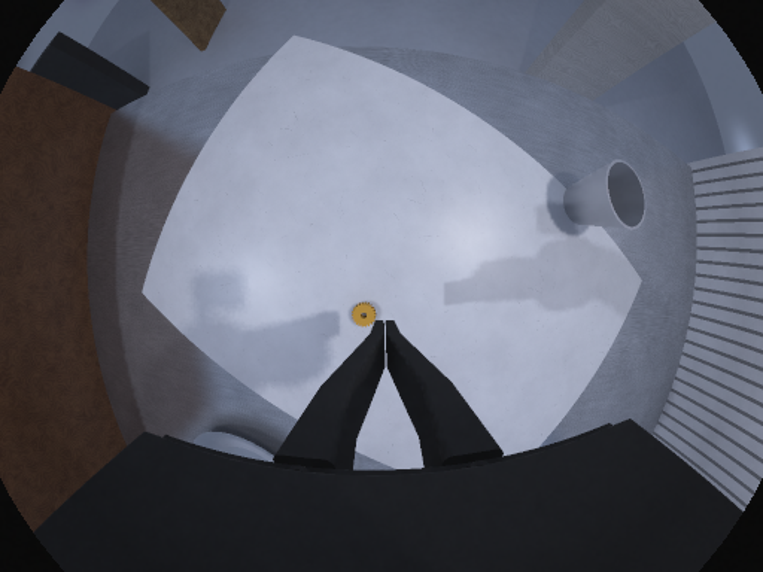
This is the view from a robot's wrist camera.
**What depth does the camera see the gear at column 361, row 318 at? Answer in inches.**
10.5 inches.

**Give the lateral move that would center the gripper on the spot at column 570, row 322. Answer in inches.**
9.3 inches to the right.

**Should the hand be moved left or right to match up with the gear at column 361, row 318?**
Left.

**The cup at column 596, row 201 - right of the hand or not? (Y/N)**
Y.

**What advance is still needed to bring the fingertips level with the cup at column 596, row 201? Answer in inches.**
1.7 inches.

